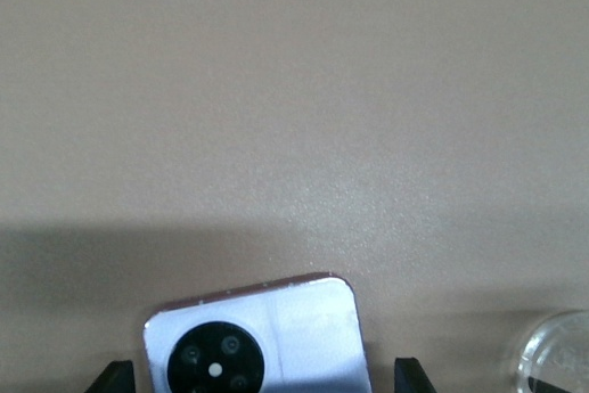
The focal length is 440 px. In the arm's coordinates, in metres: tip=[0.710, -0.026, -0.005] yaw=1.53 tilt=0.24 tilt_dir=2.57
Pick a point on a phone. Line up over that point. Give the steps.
Phone: at (258, 382)
Going straight down, the gripper lands at: (265, 367)
Error right in the image ≈ -0.003 m
Error up in the image ≈ -0.001 m
Image right, in the arm's axes = (cos(yaw), sin(yaw)) = (cos(1.53), sin(1.53)) = (0.041, 0.999)
Image up, in the arm's axes = (-sin(yaw), cos(yaw)) = (-0.999, 0.041)
Move = error right × image right + error up × image up = -0.003 × (0.041, 0.999) + (-0.001) × (-0.999, 0.041) = (0.001, -0.003) m
Target = tip + move = (0.710, -0.026) + (0.001, -0.003) = (0.711, -0.029) m
Length of the move = √(0.001² + (-0.003)²) = 0.003 m
Already lined up (within 0.02 m)? 0.003 < 0.02, so yes
